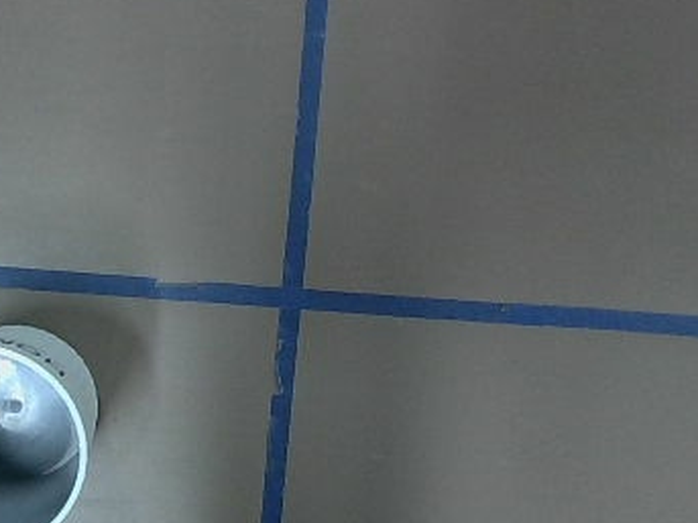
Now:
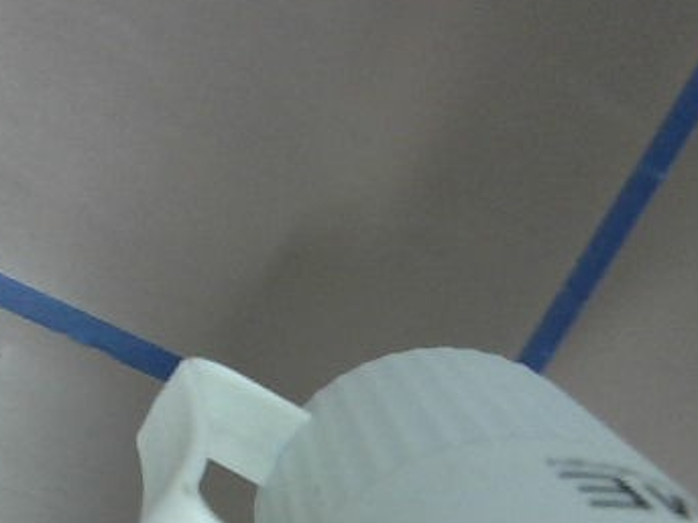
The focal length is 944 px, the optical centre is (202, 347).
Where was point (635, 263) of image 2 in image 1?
[333, 91]
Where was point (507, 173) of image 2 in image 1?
[222, 69]
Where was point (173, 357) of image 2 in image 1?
[65, 272]
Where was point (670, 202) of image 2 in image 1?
[335, 44]
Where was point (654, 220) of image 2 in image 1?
[331, 59]
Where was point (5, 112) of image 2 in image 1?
out of view
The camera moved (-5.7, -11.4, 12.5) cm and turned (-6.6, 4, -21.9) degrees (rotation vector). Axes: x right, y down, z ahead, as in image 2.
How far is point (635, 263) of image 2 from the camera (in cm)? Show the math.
Match in image 1: (333, 91)
Lens distortion: small
Corrected for the turn = (333, 91) rotated by (6.6, -4, 21.9) degrees = (380, 34)
Disparity in x = 380 - 635 = -255 px
Pixels from centre = 380 - 202 = 178 px
Depth = (focal length * move right - pixels from centre * move ahead) / disparity = (944 * (-5.7) - 178 * 12.5) / (-255) = (-5380.8 - 2225) / (-255) = -7605.8 / (-255) = 29.8 cm
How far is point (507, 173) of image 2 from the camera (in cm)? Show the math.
Match in image 1: (222, 69)
Lens distortion: small
Corrected for the turn = (222, 69) rotated by (6.6, -4, 21.9) degrees = (284, -34)
Disparity in x = 284 - 507 = -223 px
Pixels from centre = 284 - 202 = 82 px
Depth = (focal length * move right - pixels from centre * move ahead) / disparity = (944 * (-5.7) - 82 * 12.5) / (-223) = (-5380.8 - 1025) / (-223) = -6405.8 / (-223) = 28.7 cm
